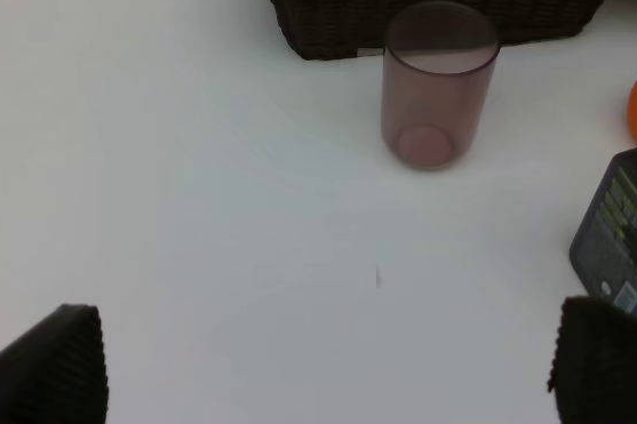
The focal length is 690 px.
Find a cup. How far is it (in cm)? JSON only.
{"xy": [438, 81], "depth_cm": 40.4}
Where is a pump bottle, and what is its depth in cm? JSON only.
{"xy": [629, 242], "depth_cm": 36.2}
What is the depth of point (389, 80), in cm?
43.7
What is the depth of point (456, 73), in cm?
40.0
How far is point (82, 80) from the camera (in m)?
0.55
